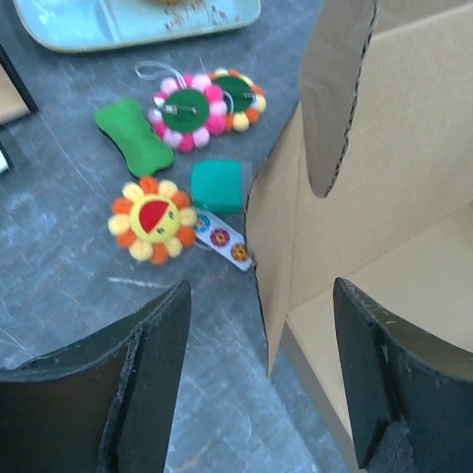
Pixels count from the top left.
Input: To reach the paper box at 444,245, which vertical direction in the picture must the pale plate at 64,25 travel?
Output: Down.
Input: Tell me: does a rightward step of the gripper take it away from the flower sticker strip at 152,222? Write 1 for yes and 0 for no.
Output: 1
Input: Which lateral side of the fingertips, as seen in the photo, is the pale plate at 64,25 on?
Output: Left.
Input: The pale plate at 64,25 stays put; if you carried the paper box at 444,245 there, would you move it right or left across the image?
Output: Left.
